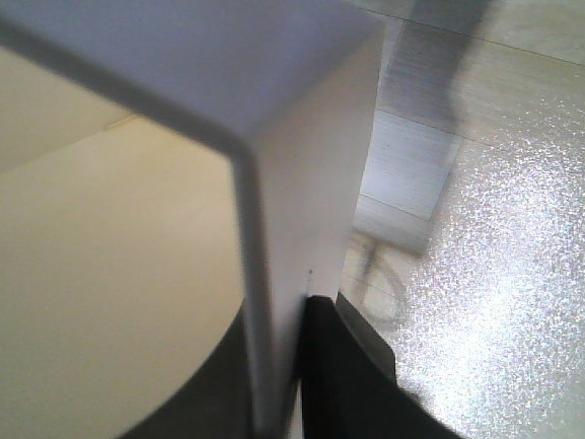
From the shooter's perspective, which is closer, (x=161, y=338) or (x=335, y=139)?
(x=335, y=139)

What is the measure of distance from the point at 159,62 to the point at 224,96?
12 mm

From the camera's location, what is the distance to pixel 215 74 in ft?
0.236

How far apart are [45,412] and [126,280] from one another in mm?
100

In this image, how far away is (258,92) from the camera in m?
0.071

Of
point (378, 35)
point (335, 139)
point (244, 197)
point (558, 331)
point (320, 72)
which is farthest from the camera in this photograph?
point (558, 331)

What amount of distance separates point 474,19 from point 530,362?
1.501 ft

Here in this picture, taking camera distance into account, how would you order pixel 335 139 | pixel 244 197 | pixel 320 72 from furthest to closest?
1. pixel 335 139
2. pixel 320 72
3. pixel 244 197

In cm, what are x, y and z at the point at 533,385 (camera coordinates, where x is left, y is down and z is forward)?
(-31.6, 21.8, 67.5)

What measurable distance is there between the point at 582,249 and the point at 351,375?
2.171 ft

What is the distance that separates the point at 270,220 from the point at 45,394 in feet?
0.638

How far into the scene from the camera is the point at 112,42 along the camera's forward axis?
7.1 centimetres

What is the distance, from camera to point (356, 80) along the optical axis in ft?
0.369

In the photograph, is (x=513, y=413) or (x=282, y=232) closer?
(x=282, y=232)

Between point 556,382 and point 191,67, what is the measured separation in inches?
28.67

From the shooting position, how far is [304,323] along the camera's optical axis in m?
0.104

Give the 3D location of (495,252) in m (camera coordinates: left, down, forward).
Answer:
(-0.271, 0.044, 0.681)

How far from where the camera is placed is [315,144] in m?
0.091

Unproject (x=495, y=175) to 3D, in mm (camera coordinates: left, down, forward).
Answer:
(-269, -58, 672)

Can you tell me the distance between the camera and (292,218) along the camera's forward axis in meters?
0.085

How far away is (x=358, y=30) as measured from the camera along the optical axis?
4.57 inches

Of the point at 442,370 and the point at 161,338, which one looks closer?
the point at 161,338

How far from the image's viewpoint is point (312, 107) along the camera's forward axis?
8.3 centimetres
